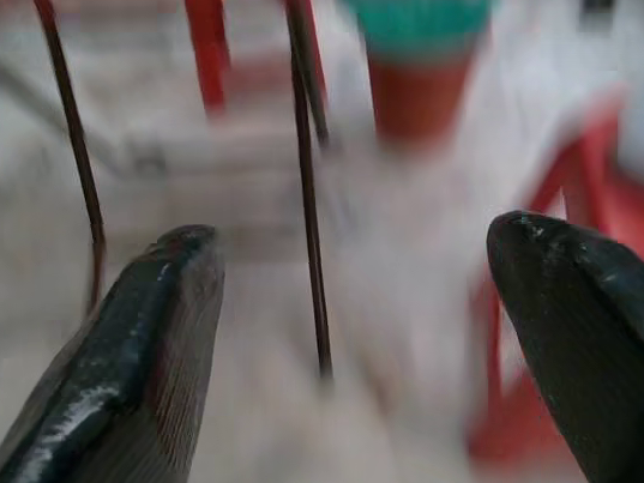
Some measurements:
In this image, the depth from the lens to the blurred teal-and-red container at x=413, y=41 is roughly 88.3 centimeters.
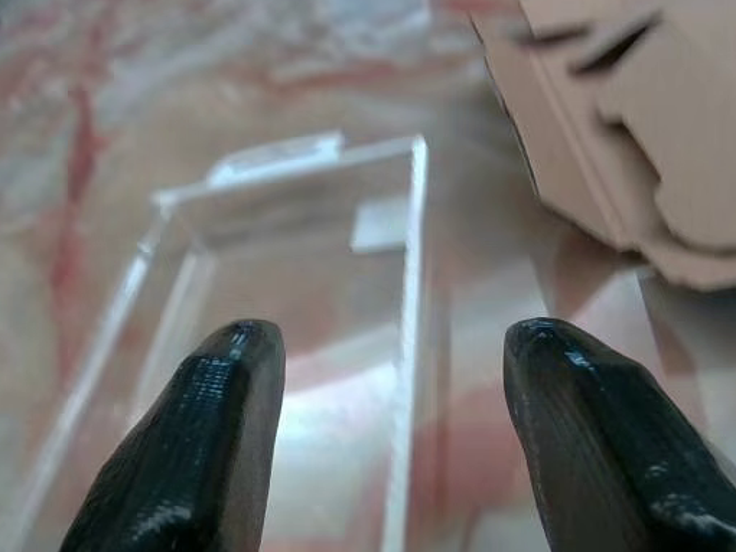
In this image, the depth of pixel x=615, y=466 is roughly 6.3 centimeters.
